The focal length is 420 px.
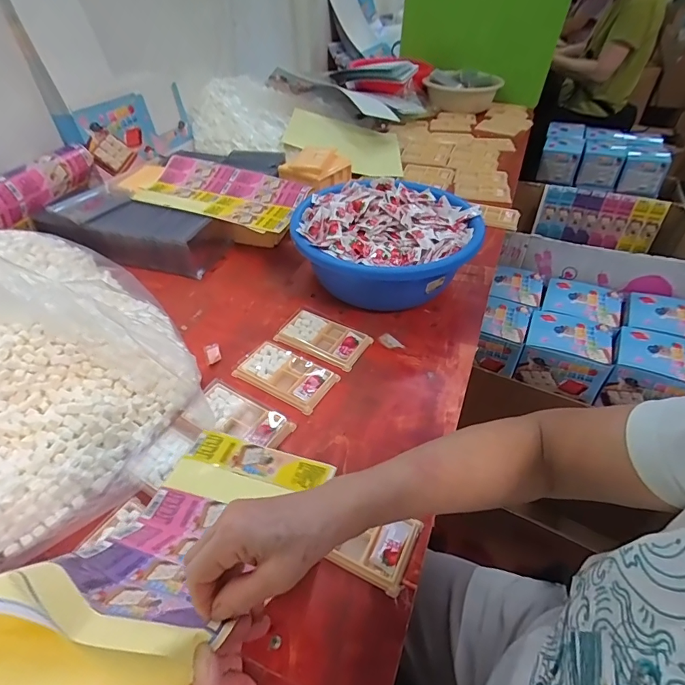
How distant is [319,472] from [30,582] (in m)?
0.27

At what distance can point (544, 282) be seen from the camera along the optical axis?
1091 millimetres

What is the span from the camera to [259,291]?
2.530 feet

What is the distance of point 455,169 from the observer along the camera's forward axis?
3.883ft

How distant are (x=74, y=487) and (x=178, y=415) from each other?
135 millimetres

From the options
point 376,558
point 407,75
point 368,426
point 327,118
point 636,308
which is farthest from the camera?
point 407,75

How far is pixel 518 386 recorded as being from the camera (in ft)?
3.07

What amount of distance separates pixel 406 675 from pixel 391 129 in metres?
1.40

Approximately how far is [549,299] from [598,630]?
0.89 meters

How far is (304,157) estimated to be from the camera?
1.01 meters

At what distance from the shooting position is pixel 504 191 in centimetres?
107.0

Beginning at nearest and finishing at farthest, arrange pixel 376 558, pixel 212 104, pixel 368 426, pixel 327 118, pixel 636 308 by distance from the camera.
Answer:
pixel 376 558 < pixel 368 426 < pixel 636 308 < pixel 212 104 < pixel 327 118

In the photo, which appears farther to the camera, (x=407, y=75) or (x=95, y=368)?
(x=407, y=75)

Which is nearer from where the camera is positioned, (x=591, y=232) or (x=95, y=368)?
(x=95, y=368)

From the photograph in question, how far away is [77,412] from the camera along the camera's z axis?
533 mm

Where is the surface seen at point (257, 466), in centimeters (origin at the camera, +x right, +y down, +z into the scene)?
(-9.9, 14.4, 49.2)

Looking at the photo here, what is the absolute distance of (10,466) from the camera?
0.48 meters

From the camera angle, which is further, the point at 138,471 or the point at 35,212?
the point at 35,212

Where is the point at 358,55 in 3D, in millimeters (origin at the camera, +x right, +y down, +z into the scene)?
(69, -1232, 1816)

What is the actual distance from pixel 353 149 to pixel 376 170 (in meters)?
0.09

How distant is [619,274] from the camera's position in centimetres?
104.1

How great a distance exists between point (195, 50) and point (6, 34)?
0.47 m

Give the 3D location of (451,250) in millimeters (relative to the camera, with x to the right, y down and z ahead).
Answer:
(175, -149, 681)
